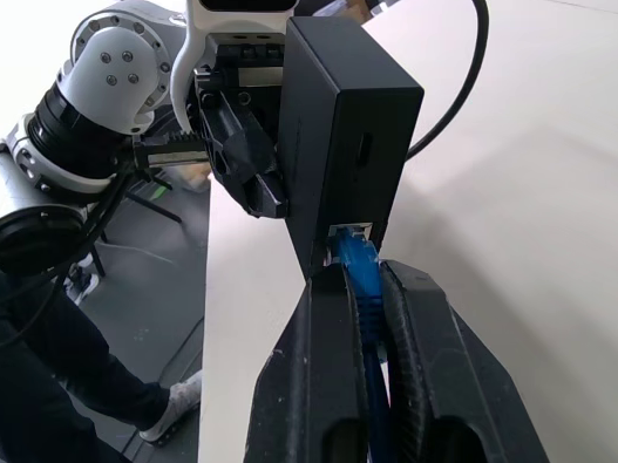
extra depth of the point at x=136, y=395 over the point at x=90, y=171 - 77 centimetres
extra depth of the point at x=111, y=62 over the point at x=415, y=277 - 15 centimetres
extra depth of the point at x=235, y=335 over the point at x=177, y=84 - 12 centimetres
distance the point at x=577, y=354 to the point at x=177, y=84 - 20 centimetres
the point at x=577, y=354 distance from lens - 19 centimetres
